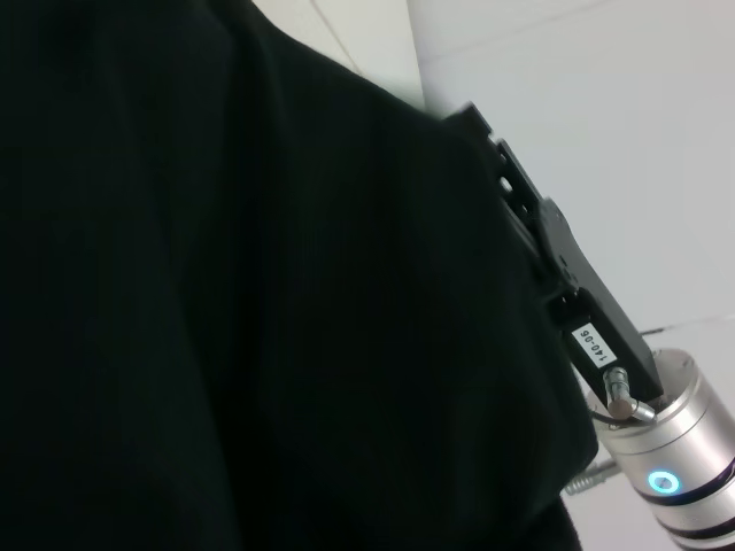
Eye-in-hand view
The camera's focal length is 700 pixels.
How far away does the surface at (577,16) sit from the point where this was shot? Give it in mm.
=> ~737 mm
Does the surface at (379,18) sit beyond the 1000 mm mark from the camera?
=> no
If I'm looking through this camera, how far away is the surface at (659,317)? Give it in mm.
=> ~676 mm
